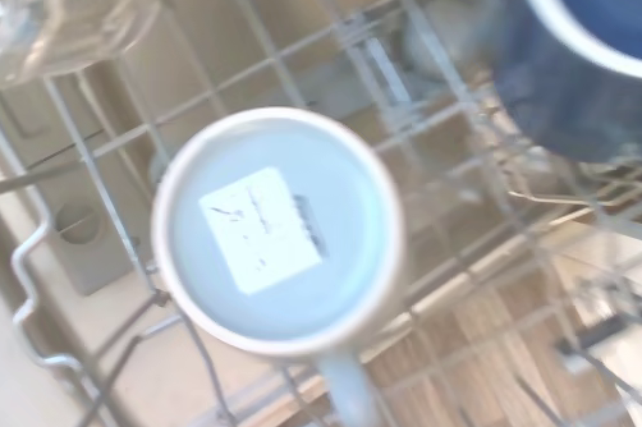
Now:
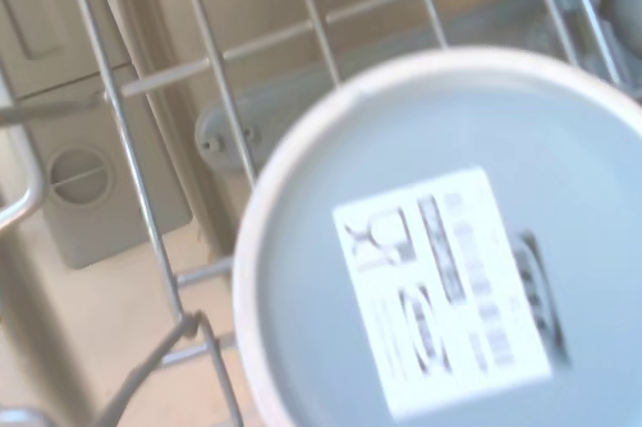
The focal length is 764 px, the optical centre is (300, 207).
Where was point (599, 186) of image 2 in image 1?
[329, 170]
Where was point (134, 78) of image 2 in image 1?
[104, 142]
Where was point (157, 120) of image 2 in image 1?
[132, 170]
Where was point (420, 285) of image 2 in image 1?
[249, 234]
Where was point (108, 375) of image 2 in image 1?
[124, 376]
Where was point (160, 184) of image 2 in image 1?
[142, 219]
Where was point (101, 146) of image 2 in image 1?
[91, 197]
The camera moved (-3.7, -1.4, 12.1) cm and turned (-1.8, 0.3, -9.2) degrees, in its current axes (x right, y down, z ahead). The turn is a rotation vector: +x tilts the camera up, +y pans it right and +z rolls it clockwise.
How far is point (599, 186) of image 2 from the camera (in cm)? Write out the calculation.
Same point in image 1: (329, 170)
Lens distortion: small
Corrected for the turn = (329, 170) rotated by (1.8, -0.3, 9.2) degrees = (333, 151)
Disparity in x = 333 - 599 = -266 px
Pixels from centre = 333 - 300 = 33 px
Depth = (focal length * move right - pixels from centre * move ahead) / disparity = (764 * (-3.7) - 33 * 12.1) / (-266) = (-2826.8 - 399.3) / (-266) = -3226.1 / (-266) = 12.1 cm
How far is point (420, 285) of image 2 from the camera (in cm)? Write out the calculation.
Same point in image 1: (249, 234)
Lens distortion: small
Corrected for the turn = (249, 234) rotated by (1.8, -0.3, 9.2) degrees = (243, 201)
Disparity in x = 243 - 420 = -177 px
Pixels from centre = 243 - 300 = -57 px
Depth = (focal length * move right - pixels from centre * move ahead) / disparity = (764 * (-3.7) - (-57) * 12.1) / (-177) = (-2826.8 - (-689.7)) / (-177) = -2137.1 / (-177) = 12.1 cm
